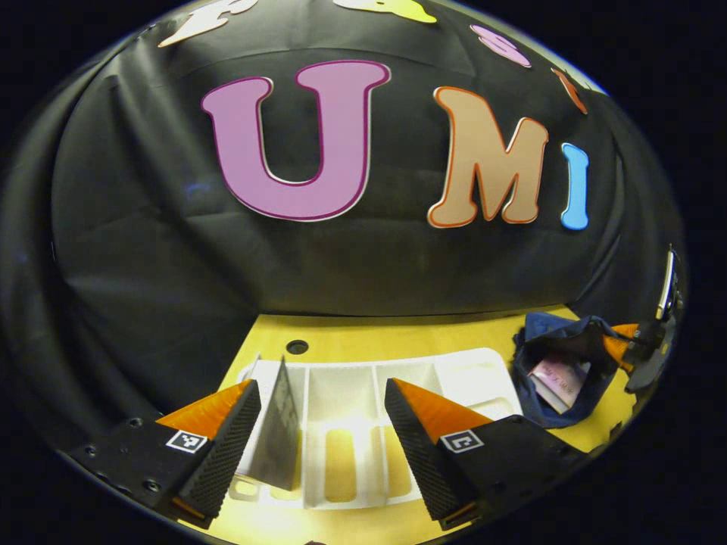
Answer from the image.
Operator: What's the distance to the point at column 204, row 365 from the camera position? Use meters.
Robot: 0.492 m
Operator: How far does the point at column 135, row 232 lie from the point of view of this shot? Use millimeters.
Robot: 306 mm
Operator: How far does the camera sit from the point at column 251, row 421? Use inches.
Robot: 4.0 in
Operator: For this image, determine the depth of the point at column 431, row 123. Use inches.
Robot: 12.7 in
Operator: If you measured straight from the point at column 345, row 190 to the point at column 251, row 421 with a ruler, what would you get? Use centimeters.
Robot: 33.6 cm
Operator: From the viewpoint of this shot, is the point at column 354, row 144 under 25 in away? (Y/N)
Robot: Y
